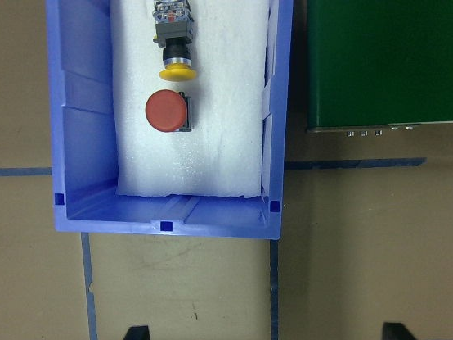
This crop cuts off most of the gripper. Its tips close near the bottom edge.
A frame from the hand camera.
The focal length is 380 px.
To center the red-capped button on the tool axis, the gripper moves 7 centimeters left and 12 centimeters up.
The red-capped button has a depth from the camera of 35 centimeters.
